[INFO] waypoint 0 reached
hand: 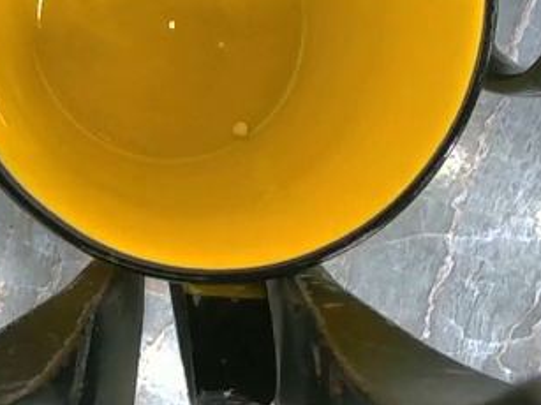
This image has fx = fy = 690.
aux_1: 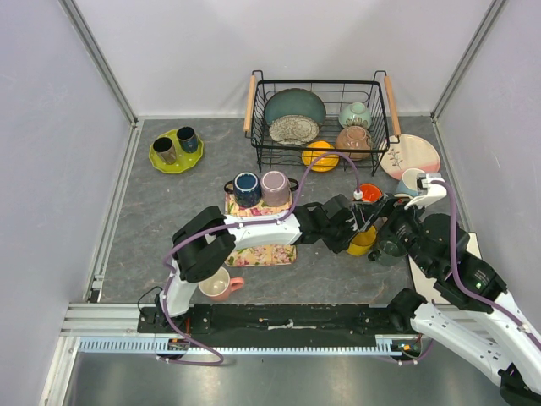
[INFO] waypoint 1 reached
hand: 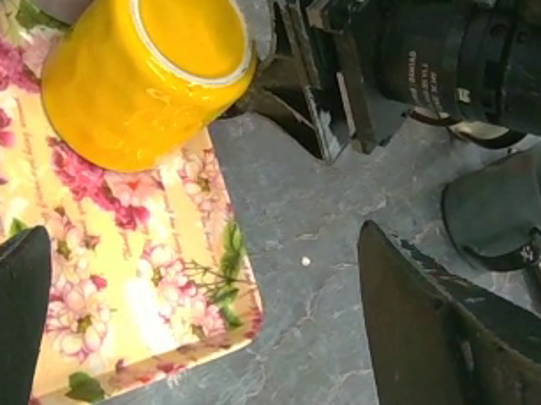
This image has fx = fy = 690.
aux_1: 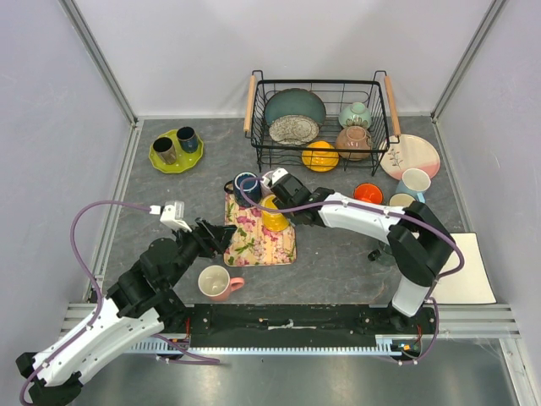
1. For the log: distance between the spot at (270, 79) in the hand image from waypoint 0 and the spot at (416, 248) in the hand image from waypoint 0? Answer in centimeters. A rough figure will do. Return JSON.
{"answer_cm": 8}
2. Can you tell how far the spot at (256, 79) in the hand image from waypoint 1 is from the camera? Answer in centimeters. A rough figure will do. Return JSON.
{"answer_cm": 36}
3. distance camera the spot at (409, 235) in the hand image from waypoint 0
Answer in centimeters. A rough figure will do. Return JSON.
{"answer_cm": 21}
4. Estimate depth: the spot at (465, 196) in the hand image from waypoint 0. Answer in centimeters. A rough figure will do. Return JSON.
{"answer_cm": 21}
